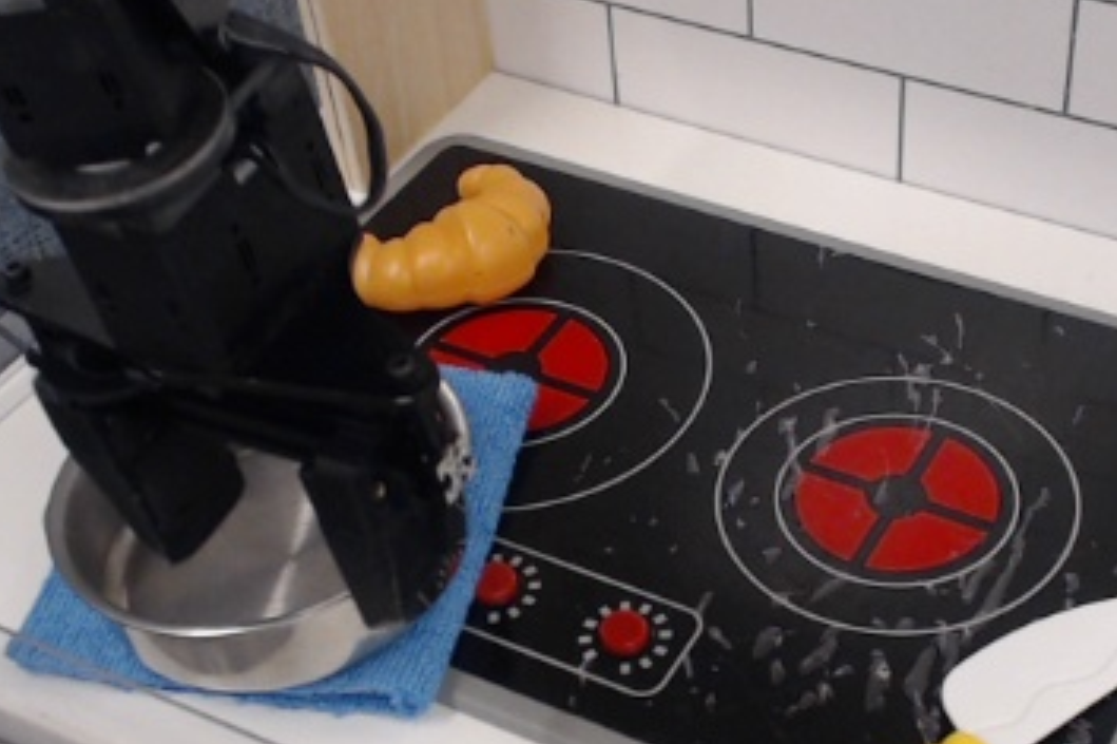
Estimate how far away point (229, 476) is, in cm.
42.6
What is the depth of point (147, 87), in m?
0.317
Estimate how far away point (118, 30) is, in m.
0.309
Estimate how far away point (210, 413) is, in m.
0.379
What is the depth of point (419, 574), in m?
0.397
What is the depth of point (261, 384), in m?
0.354
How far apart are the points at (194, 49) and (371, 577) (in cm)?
10.8
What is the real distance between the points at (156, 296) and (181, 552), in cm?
8.8
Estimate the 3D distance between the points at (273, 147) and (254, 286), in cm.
2.6
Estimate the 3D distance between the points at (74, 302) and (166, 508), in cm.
5.2
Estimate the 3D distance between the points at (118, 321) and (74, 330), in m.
0.020
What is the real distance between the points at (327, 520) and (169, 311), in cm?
5.0
